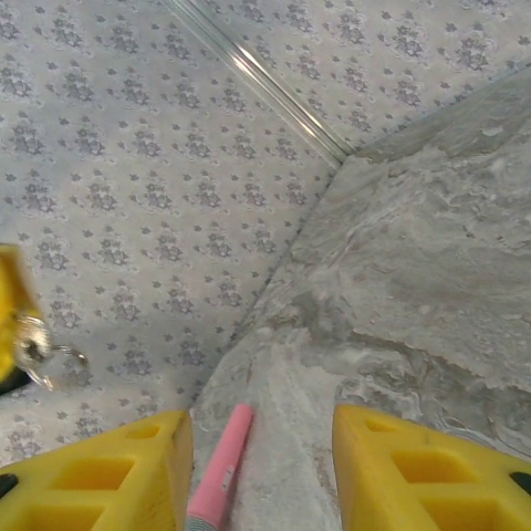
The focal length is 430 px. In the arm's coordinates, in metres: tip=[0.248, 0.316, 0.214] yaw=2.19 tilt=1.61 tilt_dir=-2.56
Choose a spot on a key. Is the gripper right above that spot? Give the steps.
Key: at (33, 341)
Going straight down, the gripper lands: below the image
Error right in the image ≈ -0.049 m
Error up in the image ≈ 0.041 m
Image right, in the arm's axes = (cos(yaw), sin(yaw)) = (cos(2.19), sin(2.19)) = (-0.580, 0.814)
Image up, in the arm's axes = (-sin(yaw), cos(yaw)) = (-0.814, -0.580)
Move = error right × image right + error up × image up = -0.049 × (-0.580, 0.814) + 0.041 × (-0.814, -0.580) = (-0.005, -0.064) m
Target = tip + move = (0.248, 0.316) + (-0.005, -0.064) = (0.243, 0.252) m
Length of the move = √((-0.005)² + (-0.064)²) = 0.064 m
Lined up (within 0.02 m)? 0.064 ≥ 0.02, so no
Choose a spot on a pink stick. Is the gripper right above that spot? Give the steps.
Pink stick: at (221, 470)
Going straight down, the gripper lands: below the image
Error right in the image ≈ -0.235 m
Error up in the image ≈ 0.246 m
Image right, in the arm's axes = (cos(yaw), sin(yaw)) = (cos(2.19), sin(2.19)) = (-0.580, 0.814)
Image up, in the arm's axes = (-sin(yaw), cos(yaw)) = (-0.814, -0.580)
Move = error right × image right + error up × image up = -0.235 × (-0.580, 0.814) + 0.246 × (-0.814, -0.580) = (-0.064, -0.334) m
Target = tip + move = (0.248, 0.316) + (-0.064, -0.334) = (0.184, -0.018) m
Length of the move = √((-0.064)² + (-0.334)²) = 0.340 m
Lined up (within 0.02 m)? 0.340 ≥ 0.02, so no
